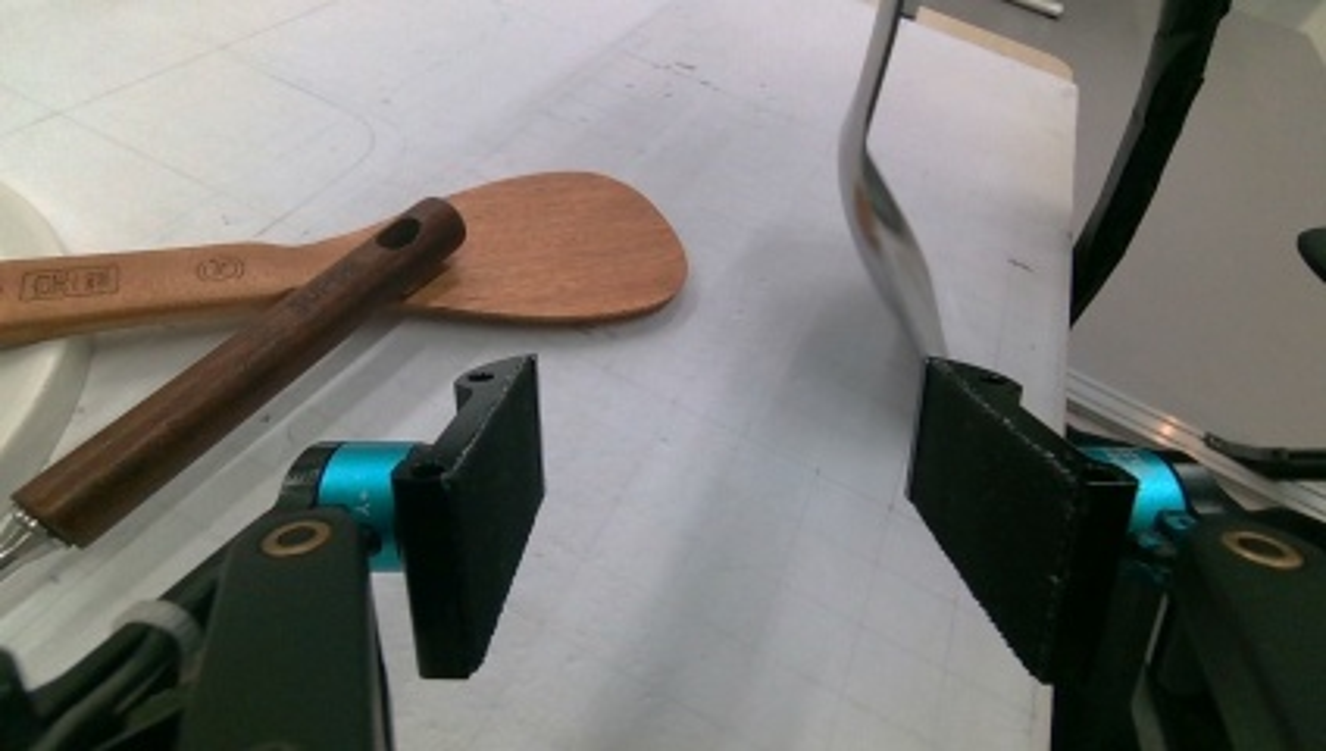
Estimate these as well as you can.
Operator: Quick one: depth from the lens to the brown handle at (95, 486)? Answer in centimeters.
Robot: 14.0 cm
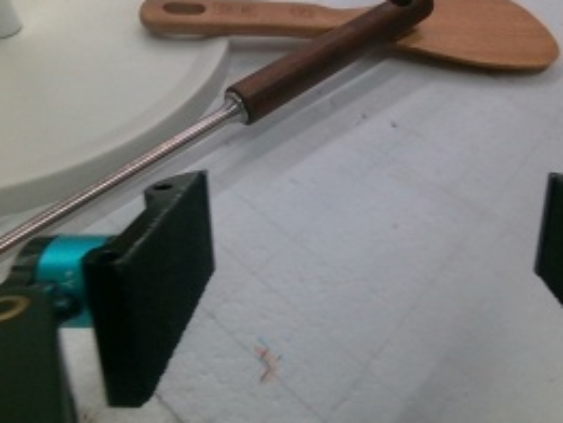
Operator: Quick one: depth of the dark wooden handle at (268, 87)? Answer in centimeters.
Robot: 18.6 cm
